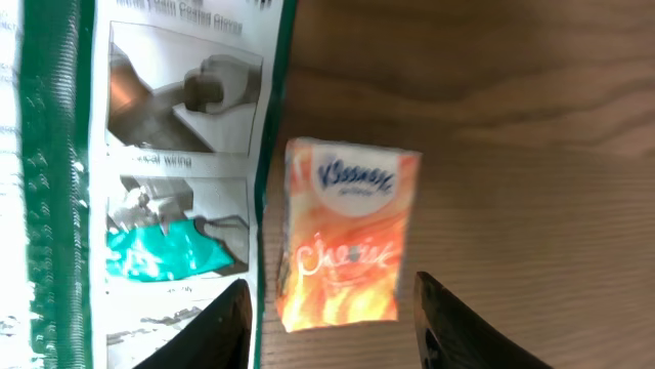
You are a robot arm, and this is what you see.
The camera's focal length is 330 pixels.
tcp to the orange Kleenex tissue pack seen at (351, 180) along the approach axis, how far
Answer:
About 4 cm.
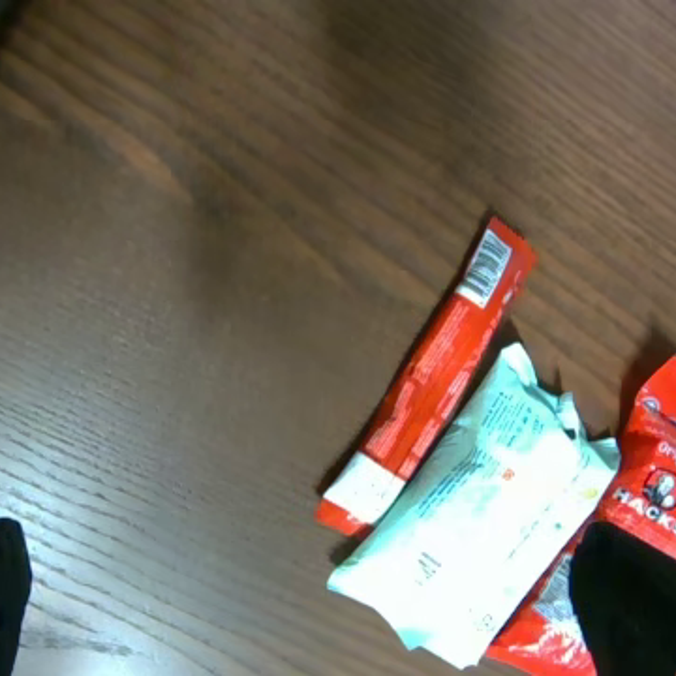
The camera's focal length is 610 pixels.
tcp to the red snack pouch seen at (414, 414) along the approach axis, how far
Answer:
About 16 cm.
